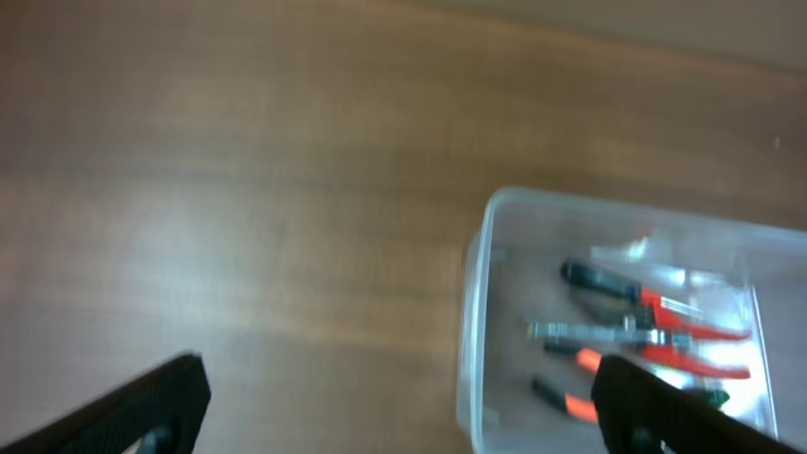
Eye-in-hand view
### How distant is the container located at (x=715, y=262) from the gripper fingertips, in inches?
16.5 in

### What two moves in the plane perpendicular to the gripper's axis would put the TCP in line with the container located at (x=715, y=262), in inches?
right by 11.8 in, then down by 5.1 in

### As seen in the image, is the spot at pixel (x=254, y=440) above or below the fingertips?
below

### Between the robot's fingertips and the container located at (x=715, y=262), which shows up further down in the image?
the robot's fingertips

